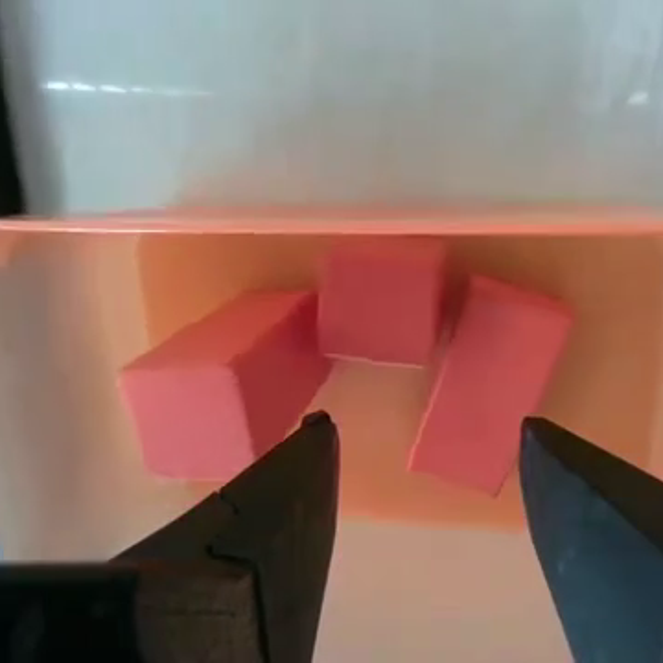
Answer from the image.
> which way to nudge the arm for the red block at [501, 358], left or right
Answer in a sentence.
To grasp the red block at [501, 358], the jaws have to slide right.
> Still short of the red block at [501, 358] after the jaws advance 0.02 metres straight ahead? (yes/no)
yes
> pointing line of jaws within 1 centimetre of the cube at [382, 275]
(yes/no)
no
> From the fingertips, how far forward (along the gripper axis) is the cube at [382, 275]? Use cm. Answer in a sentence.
Along the gripper's pointing direction, the cube at [382, 275] lies ahead of the fingertips by 4.6 centimetres.
